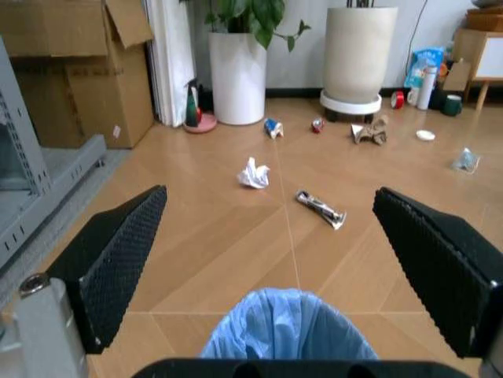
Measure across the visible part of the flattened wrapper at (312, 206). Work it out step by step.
True size ≈ 20.1 cm
Edge pixels: (294, 196), (342, 223)
Size in the image = √((342 - 294)² + (223 - 196)²) = 55 px
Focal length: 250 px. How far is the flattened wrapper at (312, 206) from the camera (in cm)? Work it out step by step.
Distance from the camera = focal length · true size / size in the image = 250 · 20.1 / 55 = 91.4 cm
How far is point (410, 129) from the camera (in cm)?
156.4
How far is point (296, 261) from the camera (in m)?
0.792
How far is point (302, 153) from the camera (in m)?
1.339
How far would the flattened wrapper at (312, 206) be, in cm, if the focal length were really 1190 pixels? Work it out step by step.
Distance from the camera = focal length · true size / size in the image = 1190 · 20.1 / 55 = 434.9 cm
